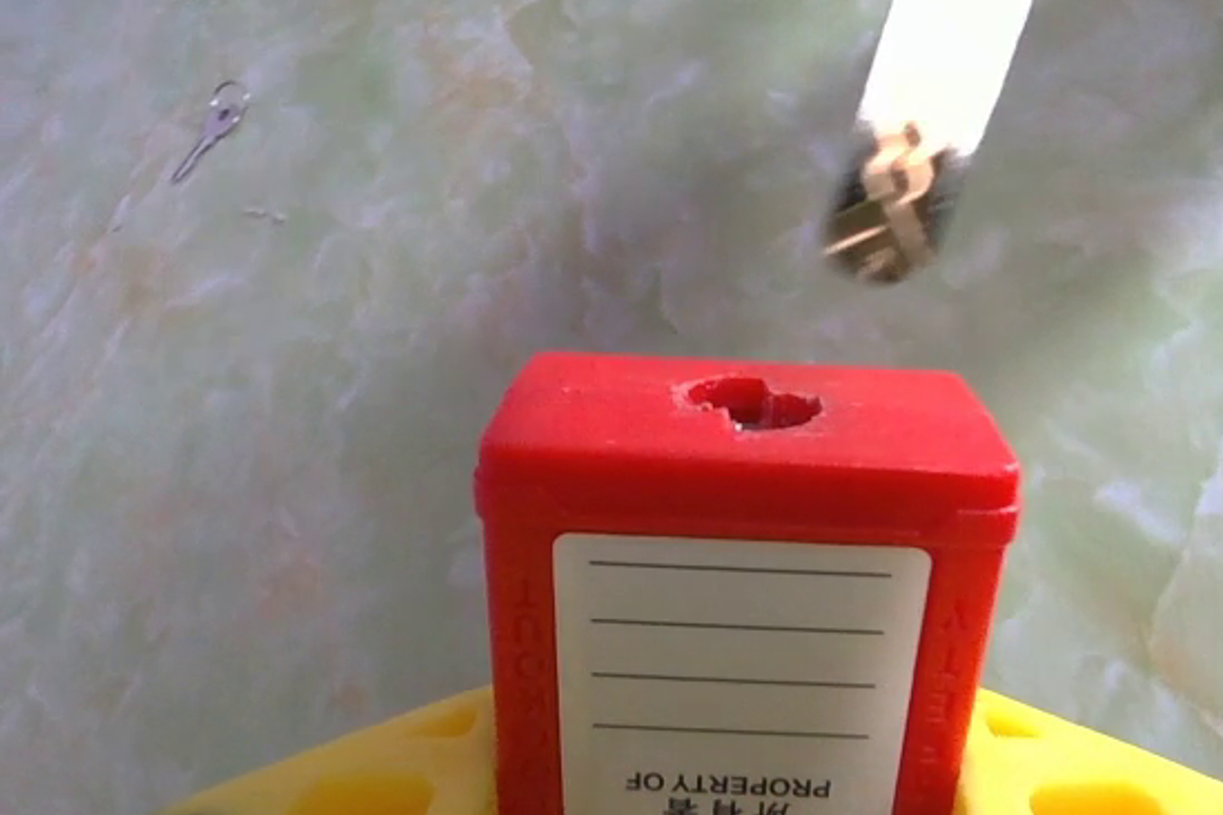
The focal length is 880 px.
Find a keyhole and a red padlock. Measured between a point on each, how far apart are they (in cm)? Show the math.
Keyhole: pixel (754, 406), depth ≈ 7.1 cm
Red padlock: pixel (745, 555), depth ≈ 6.1 cm
Gap in the image plane ≈ 1.0 cm
Depth gap = 7.1 − 6.1 = 1.0 cm
Total distance = √(gap in the image plane² + depth gap²) = √(1.0² + 1.0²) = 1.4 cm
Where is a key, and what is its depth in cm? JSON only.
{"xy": [230, 99], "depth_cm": 40.7}
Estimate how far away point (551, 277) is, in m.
0.318
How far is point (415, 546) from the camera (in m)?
0.294
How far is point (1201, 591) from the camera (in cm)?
22.5
